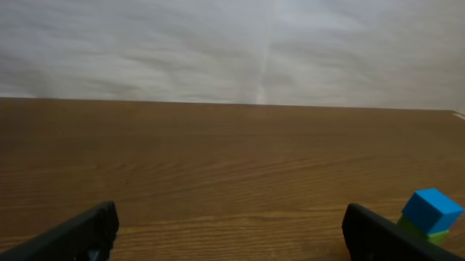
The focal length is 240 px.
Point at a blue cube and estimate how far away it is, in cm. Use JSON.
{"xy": [432, 210], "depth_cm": 19.5}
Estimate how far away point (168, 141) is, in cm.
46.5
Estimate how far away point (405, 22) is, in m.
0.65
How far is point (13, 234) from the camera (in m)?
0.26
